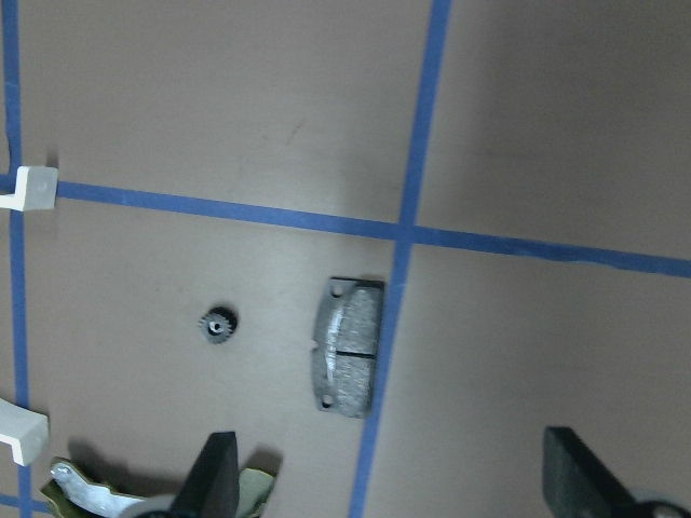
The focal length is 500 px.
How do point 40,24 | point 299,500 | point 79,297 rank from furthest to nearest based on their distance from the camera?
1. point 299,500
2. point 79,297
3. point 40,24

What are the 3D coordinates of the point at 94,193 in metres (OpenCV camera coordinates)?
(-0.154, -0.041, 0.304)

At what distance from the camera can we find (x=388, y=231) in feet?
0.96

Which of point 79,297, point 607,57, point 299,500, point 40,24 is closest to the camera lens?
point 607,57

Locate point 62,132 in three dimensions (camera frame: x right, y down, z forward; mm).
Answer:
(-170, -77, 297)

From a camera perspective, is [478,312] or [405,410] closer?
[478,312]

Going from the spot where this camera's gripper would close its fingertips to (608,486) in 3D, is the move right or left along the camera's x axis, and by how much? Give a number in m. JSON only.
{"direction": "right", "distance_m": 0.046}

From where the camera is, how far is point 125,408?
33.8 cm

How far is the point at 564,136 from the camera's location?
0.27m

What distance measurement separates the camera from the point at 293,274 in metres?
0.30

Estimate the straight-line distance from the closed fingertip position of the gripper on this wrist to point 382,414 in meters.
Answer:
0.17

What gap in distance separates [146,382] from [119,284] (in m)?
0.07

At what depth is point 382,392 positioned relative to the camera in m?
0.32

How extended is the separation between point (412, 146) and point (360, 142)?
30 millimetres

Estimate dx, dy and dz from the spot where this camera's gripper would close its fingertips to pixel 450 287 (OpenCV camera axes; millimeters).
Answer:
(48, -42, 137)

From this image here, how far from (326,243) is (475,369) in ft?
0.39

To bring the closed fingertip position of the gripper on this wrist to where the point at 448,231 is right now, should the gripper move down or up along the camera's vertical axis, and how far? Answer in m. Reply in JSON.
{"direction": "up", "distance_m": 0.075}

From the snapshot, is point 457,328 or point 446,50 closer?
point 446,50

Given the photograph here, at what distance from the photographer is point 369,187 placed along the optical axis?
0.29 meters

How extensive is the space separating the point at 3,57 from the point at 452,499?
1.275ft

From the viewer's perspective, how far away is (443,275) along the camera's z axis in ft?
0.97

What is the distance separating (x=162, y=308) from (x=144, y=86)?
0.13 meters

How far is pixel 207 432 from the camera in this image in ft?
1.10

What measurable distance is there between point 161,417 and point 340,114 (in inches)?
9.06

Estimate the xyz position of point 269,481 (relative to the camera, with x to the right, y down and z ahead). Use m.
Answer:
(-0.051, 0.143, 0.325)

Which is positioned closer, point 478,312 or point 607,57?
point 607,57

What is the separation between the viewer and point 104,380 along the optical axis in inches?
13.18
